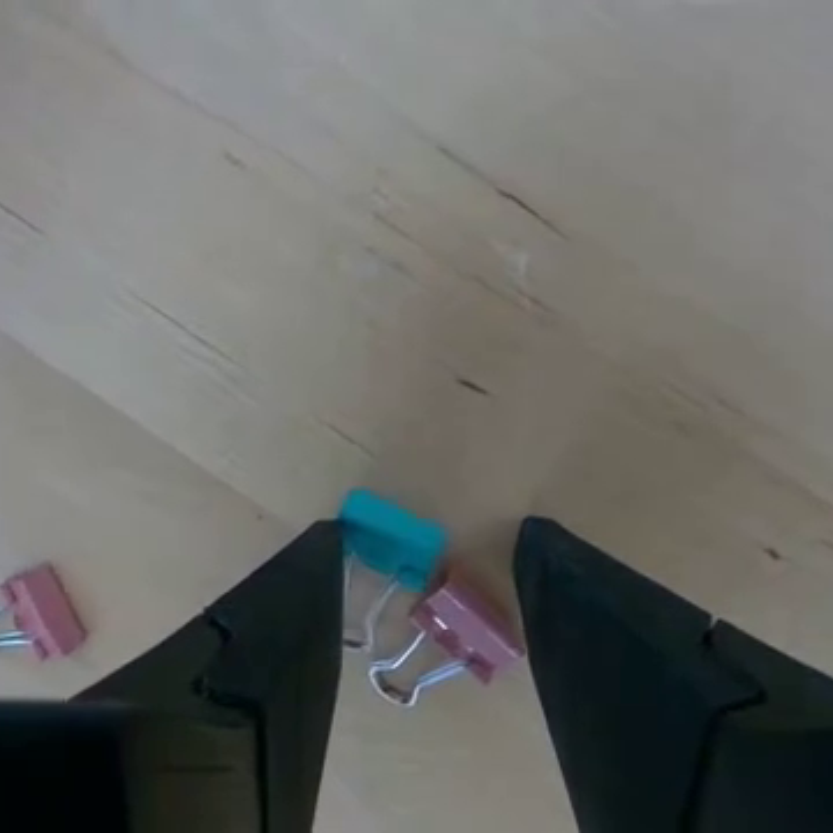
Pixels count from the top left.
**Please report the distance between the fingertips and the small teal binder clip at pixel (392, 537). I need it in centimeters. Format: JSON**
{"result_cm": 1.7}

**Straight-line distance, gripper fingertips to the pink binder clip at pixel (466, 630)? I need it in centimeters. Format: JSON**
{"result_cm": 1.6}

